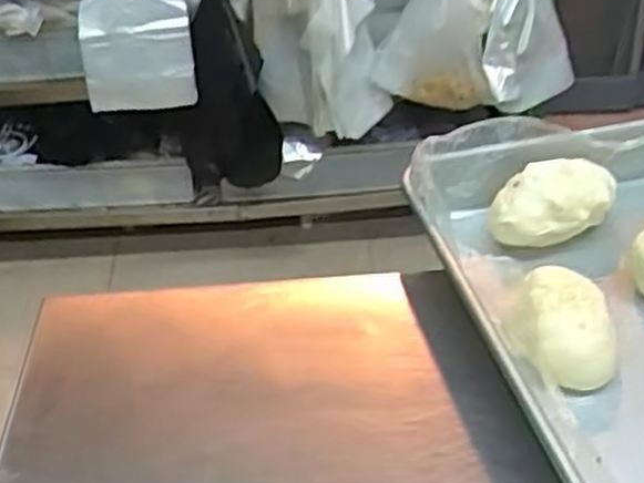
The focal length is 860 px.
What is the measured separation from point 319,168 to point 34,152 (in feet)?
2.09

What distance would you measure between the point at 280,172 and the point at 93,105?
414 mm

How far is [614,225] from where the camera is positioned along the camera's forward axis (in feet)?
2.13

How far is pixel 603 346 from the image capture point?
0.51 meters

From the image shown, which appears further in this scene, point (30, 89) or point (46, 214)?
point (46, 214)

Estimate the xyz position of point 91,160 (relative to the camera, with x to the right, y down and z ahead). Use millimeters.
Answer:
(-510, -181, 1865)

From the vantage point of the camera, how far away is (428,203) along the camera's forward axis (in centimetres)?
59.5

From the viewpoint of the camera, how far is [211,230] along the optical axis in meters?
1.97

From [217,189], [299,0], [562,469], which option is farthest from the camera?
[217,189]

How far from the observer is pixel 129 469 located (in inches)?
19.25

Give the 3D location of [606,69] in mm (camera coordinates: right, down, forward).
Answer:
(677, -412, 2115)

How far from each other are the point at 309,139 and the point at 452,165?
1125mm

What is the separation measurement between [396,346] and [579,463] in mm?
139

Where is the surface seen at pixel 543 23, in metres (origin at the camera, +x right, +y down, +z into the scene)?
(0.394, -0.389, 1.572)

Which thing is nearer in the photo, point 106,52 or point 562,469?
point 562,469

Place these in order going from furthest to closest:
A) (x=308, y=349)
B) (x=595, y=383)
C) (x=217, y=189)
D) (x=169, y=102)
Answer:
(x=217, y=189), (x=169, y=102), (x=308, y=349), (x=595, y=383)

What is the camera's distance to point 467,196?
2.134ft

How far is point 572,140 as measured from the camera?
643 millimetres

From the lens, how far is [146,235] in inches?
77.48

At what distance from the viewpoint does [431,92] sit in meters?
1.67

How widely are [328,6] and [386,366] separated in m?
1.07

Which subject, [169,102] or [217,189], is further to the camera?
[217,189]

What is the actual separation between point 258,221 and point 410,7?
2.101 ft
